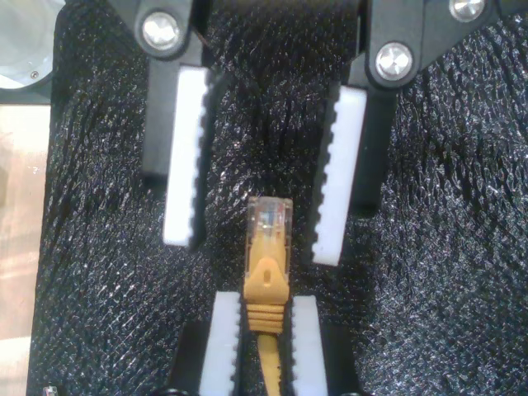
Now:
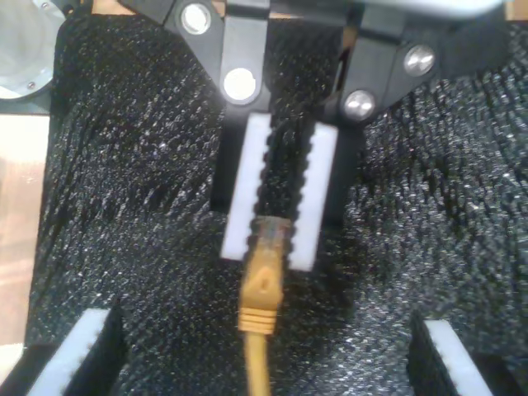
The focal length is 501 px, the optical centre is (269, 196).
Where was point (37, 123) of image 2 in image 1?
[40, 113]
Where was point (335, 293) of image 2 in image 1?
[347, 283]
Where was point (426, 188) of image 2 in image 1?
[441, 172]
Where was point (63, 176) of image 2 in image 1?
[66, 165]
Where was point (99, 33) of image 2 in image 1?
[98, 17]
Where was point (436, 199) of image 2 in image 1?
[452, 183]
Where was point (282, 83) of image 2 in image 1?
[287, 64]
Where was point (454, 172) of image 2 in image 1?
[471, 154]
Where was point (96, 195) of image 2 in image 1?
[98, 184]
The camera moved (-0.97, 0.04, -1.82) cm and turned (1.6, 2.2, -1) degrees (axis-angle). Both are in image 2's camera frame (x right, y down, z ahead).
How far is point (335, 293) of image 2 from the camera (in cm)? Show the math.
Same point in image 1: (347, 283)
Lens distortion: small
Without the rotation = (347, 283) rotated by (-1.6, -2.2, 1) degrees = (326, 298)
Parallax in x = 326 - 335 = -9 px, too small to triangulate
Depth: about 42.1 cm
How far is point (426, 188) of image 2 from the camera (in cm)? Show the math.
Same point in image 1: (441, 172)
Lens distortion: small
Without the rotation = (441, 172) rotated by (-1.6, -2.2, 1) degrees = (420, 189)
Parallax in x = 420 - 426 = -6 px, too small to triangulate
Depth: about 42.4 cm
